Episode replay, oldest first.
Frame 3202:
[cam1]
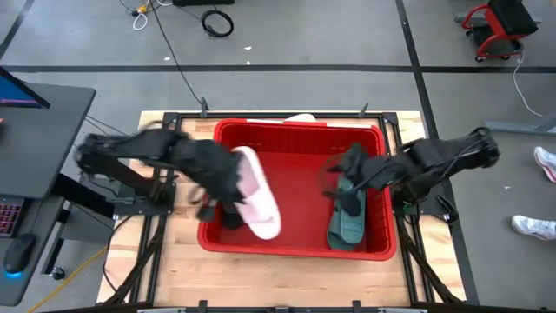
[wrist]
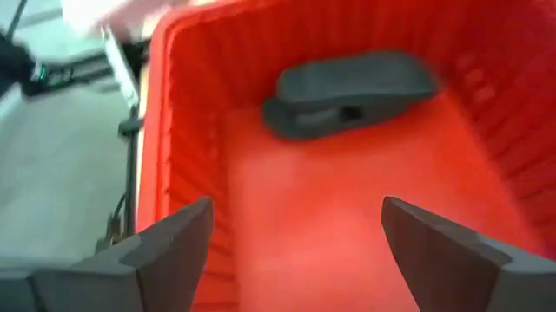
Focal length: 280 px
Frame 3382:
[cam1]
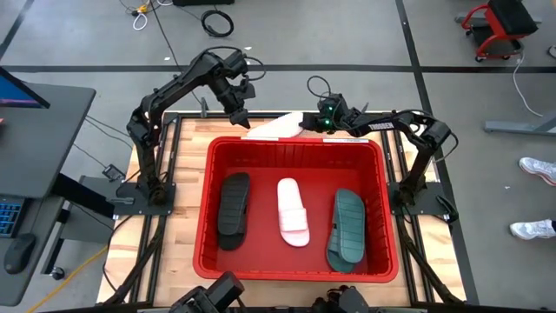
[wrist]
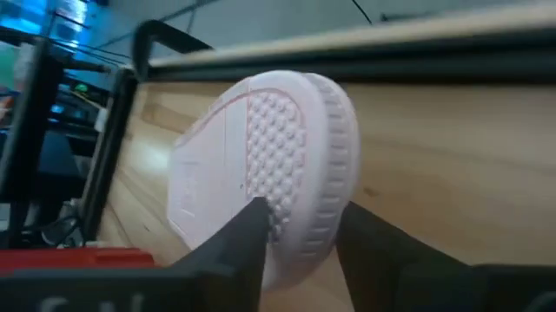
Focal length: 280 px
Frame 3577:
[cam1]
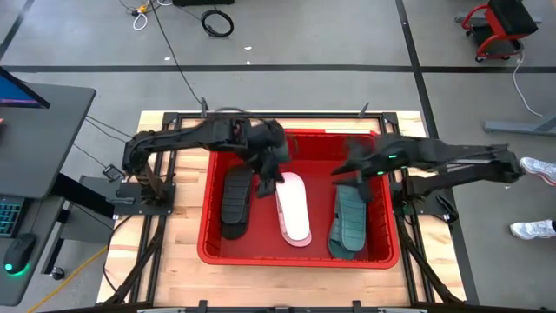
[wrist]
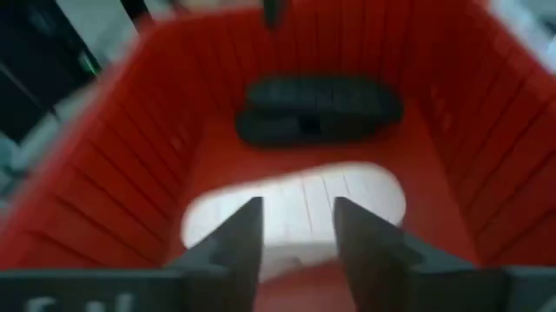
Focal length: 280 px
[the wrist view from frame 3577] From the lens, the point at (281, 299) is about 0.31m away.
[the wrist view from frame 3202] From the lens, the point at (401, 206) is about 0.09m away.
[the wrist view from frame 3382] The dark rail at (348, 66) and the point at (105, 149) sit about 0.50m from each other.
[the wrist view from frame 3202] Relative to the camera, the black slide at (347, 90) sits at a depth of 0.39m.
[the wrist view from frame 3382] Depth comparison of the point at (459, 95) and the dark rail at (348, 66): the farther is the dark rail at (348, 66).
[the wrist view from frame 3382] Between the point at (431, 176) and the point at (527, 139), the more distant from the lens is the point at (431, 176).
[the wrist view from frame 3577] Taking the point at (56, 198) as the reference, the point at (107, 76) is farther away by 0.08m.
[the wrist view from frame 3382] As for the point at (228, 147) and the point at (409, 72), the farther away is the point at (409, 72).
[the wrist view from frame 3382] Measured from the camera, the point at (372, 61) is 0.17m away.
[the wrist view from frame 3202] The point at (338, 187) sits 0.42m from the camera.
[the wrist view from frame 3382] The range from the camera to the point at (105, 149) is 0.53m.
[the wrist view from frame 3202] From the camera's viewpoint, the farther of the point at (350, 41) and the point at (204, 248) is the point at (350, 41).
